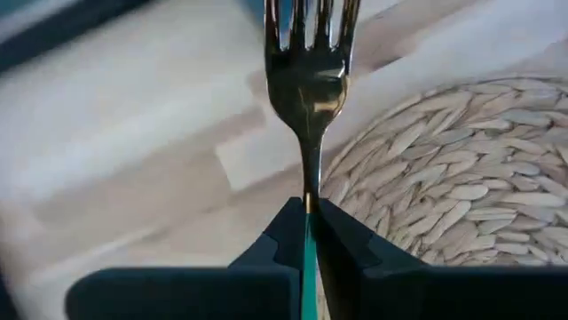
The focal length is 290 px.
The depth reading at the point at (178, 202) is 0.252 meters.
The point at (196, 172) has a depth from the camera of 0.251 meters.
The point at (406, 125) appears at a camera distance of 0.233 meters.
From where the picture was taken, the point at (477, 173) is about 0.230 meters away.
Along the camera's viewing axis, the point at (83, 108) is 0.255 meters out.
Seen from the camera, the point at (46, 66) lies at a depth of 0.257 meters.
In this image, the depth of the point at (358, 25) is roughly 0.243 meters.
